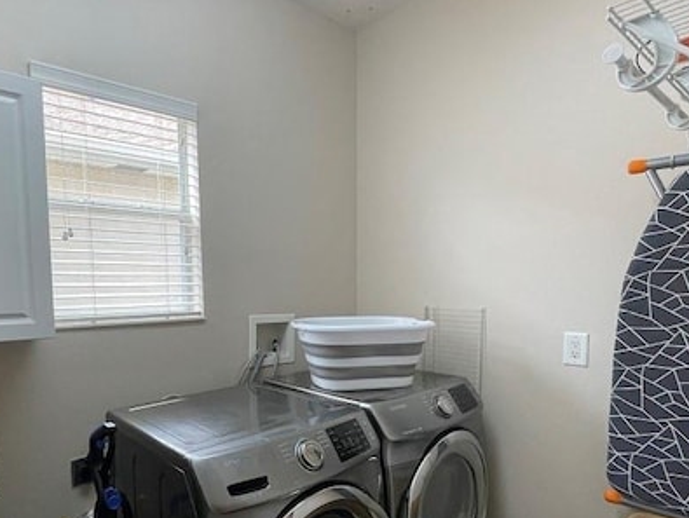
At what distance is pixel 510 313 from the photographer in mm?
1998

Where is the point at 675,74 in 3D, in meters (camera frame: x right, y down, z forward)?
(0.87, -0.48, 1.42)

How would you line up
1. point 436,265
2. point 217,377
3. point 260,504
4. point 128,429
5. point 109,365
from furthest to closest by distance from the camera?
point 436,265 > point 217,377 > point 109,365 > point 128,429 > point 260,504

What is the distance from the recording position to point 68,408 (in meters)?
1.41

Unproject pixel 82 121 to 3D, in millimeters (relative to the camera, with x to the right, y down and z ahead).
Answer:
(-962, -494, 1580)

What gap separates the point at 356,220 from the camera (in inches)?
102

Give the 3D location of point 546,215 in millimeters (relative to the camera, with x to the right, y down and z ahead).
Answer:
(773, -149, 1928)

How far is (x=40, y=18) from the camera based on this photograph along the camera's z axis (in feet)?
4.88

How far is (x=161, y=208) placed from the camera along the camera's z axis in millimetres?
1780

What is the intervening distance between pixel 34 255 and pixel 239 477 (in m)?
0.91

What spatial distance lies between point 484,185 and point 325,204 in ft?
2.53

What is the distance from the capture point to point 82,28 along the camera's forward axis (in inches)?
62.4

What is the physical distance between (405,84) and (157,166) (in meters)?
1.31

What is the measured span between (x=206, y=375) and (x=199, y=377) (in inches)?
1.4

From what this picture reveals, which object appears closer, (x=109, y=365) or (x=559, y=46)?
(x=109, y=365)

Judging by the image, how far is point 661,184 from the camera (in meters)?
1.64

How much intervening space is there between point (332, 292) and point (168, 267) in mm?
934

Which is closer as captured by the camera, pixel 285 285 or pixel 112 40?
pixel 112 40

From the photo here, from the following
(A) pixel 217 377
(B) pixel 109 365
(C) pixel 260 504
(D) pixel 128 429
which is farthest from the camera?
(A) pixel 217 377

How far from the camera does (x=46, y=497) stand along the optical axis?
133cm

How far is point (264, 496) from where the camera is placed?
102 cm

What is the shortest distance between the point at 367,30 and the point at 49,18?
1.59 meters

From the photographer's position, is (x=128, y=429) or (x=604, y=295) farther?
(x=604, y=295)
